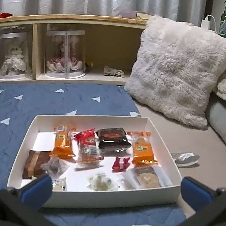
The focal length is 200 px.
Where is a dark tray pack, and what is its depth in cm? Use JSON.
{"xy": [113, 141], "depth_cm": 47.3}
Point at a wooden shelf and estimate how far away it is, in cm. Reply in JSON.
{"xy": [63, 21], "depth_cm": 70.1}
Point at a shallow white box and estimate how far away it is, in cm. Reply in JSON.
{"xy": [157, 138], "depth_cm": 49.5}
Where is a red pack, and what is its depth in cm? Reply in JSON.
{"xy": [88, 147], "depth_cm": 44.1}
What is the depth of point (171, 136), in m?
0.613
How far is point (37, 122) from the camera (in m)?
0.525
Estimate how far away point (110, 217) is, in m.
0.319
